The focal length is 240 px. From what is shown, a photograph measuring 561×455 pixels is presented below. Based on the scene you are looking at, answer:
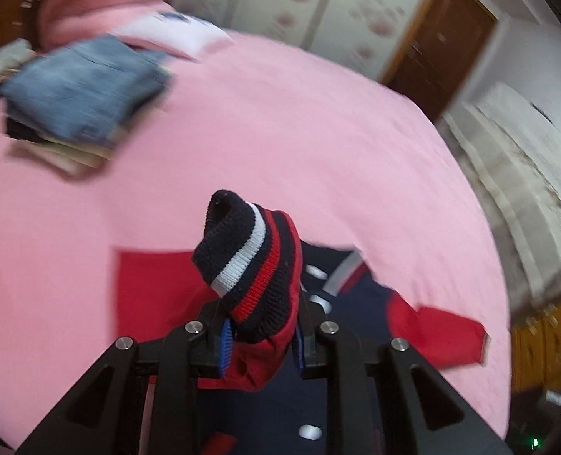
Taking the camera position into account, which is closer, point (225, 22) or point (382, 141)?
point (382, 141)

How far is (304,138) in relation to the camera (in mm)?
433

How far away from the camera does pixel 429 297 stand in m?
0.323

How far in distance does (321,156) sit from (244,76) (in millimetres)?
335

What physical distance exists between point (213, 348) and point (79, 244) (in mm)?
241

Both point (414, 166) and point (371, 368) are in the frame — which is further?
point (414, 166)

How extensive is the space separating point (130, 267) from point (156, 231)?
53 millimetres

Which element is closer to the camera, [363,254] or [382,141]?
[363,254]

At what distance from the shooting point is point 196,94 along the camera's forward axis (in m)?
0.415

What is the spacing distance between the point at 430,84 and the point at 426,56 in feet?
1.067

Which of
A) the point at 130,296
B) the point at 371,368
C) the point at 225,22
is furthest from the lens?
the point at 225,22

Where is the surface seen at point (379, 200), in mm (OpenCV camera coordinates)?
(183, -50, 406)

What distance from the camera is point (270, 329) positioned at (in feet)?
0.264

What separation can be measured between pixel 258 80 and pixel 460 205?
69.0 centimetres

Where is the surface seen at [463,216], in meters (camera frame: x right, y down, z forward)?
(0.534, -0.029, 0.534)

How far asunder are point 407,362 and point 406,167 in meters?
0.583

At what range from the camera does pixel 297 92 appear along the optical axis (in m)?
0.555

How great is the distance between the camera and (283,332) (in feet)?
0.266

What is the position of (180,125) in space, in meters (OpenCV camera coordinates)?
(-0.168, -0.173, 0.347)

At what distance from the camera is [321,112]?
526mm

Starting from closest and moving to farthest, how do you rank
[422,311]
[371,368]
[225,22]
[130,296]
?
[371,368] < [130,296] < [422,311] < [225,22]

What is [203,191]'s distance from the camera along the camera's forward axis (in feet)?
0.955

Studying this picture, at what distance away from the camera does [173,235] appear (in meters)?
0.246
